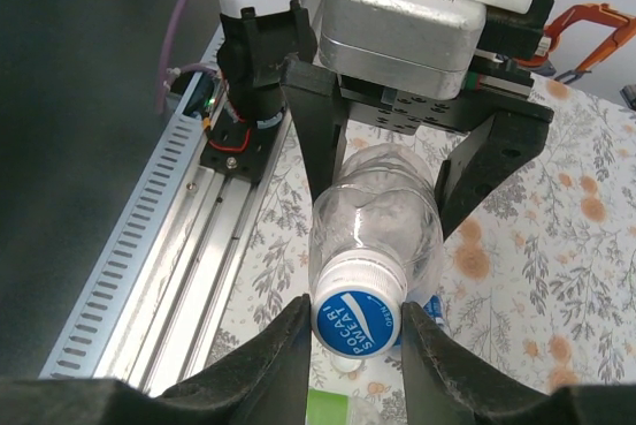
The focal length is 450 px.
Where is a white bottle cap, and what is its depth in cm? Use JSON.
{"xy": [361, 286], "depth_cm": 13.9}
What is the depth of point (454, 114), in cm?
19.3
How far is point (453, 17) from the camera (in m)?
0.111
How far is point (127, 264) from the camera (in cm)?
44.2
